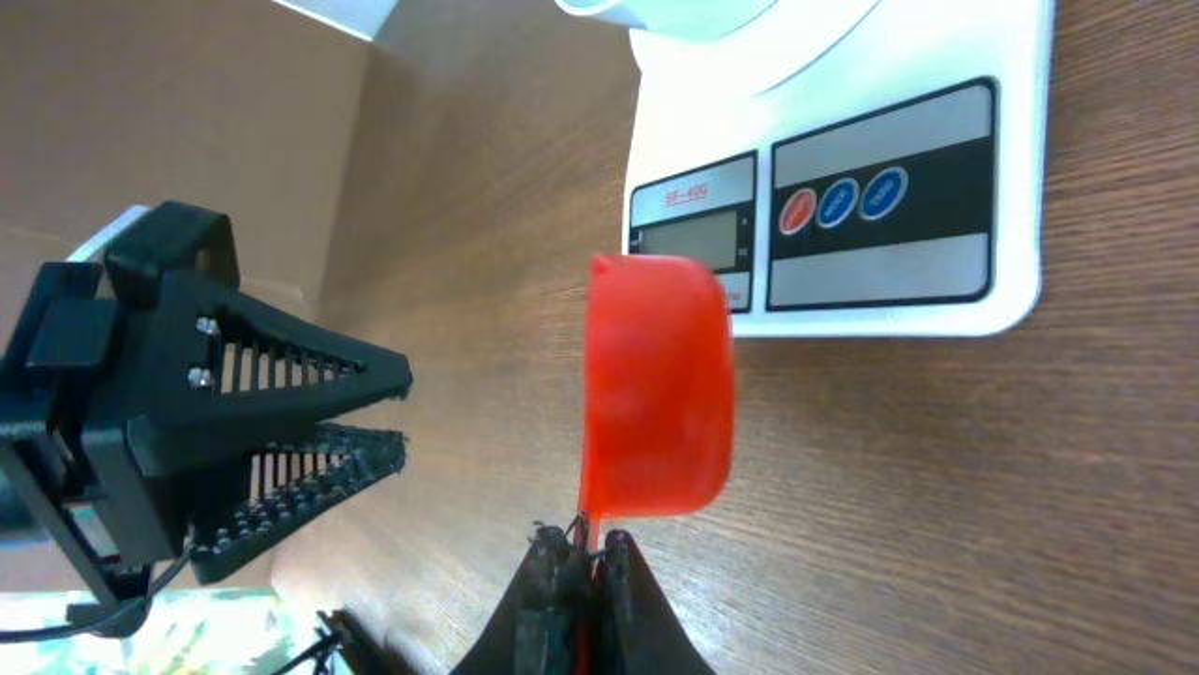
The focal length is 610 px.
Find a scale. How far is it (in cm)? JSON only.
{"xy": [838, 150], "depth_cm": 18.1}
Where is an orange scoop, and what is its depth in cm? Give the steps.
Pixel: (660, 344)
Opposite edges: (585, 393), (733, 398)
Span in the image = √((733 − 585)² + (398 − 393)²) = 148 px
Physical span ≈ 2.4 cm
Depth = focal length × physical span / span in the image = 610 × 2.4 / 148 = 9.9 cm
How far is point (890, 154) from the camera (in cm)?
16.8
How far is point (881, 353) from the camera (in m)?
0.181
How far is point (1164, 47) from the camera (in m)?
0.140
